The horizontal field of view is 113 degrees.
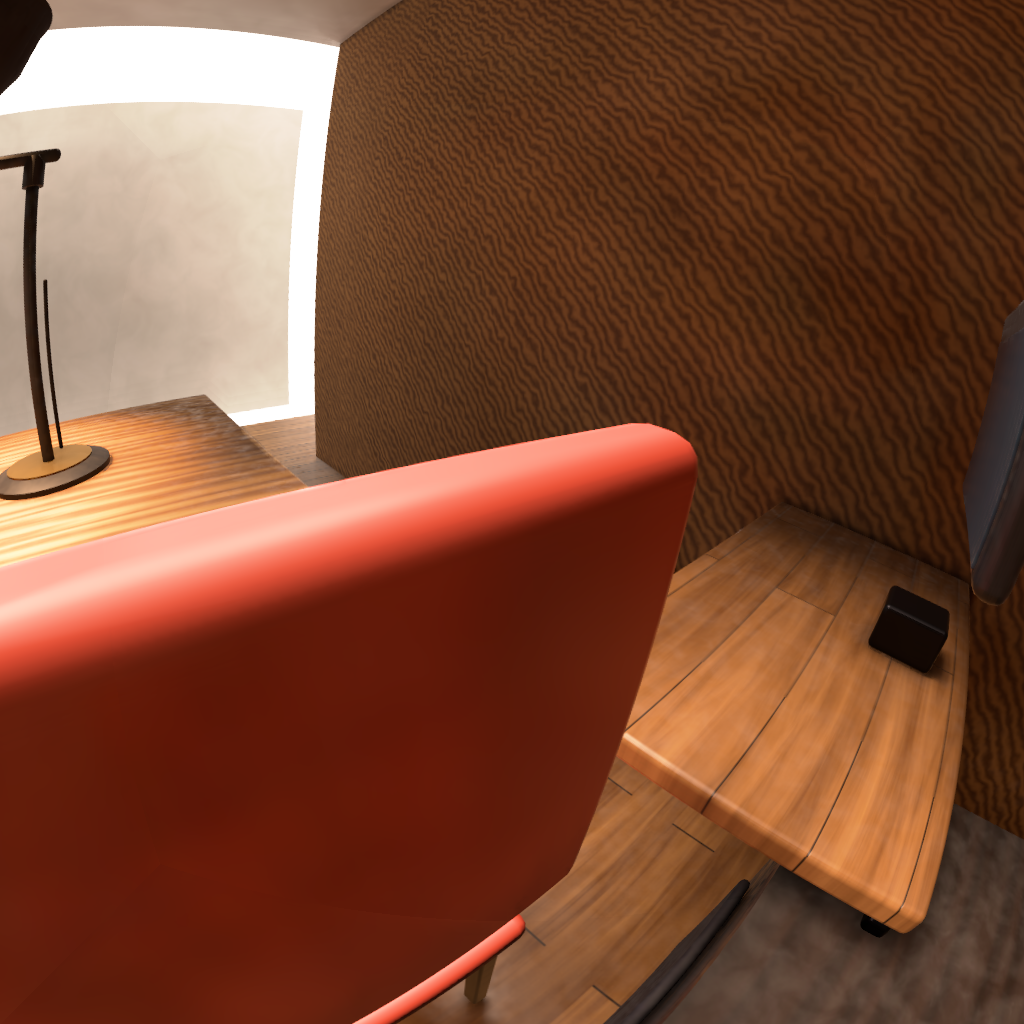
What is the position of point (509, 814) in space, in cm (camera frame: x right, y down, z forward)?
(-0.1, 15.7, 24.0)

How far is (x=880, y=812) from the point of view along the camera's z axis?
39.2cm

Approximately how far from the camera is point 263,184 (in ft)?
11.67

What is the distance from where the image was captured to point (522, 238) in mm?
1643

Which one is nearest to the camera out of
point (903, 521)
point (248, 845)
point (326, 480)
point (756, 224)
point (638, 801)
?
point (248, 845)

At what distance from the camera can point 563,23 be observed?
1231 millimetres

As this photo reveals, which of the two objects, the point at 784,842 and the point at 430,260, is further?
the point at 430,260

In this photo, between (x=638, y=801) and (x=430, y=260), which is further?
(x=430, y=260)

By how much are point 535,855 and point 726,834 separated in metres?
1.15

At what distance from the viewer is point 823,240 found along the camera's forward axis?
3.167 ft

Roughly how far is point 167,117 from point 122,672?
4961mm

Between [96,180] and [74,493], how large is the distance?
377.4 centimetres

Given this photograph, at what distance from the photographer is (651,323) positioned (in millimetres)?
1383

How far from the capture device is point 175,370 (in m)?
3.71

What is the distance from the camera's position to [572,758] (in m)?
0.27

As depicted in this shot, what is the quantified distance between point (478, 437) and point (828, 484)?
1329 mm

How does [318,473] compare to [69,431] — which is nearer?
[69,431]

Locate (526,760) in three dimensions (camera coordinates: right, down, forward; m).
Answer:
(0.007, 0.117, 0.225)

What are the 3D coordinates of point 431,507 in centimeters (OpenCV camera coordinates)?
(-2.2, -0.1, 14.3)

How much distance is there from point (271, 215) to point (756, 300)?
431.4 cm

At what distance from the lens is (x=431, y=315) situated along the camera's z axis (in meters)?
2.11

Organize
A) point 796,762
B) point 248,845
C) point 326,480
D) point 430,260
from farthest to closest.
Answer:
point 326,480, point 430,260, point 796,762, point 248,845

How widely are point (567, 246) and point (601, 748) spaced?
5.202ft
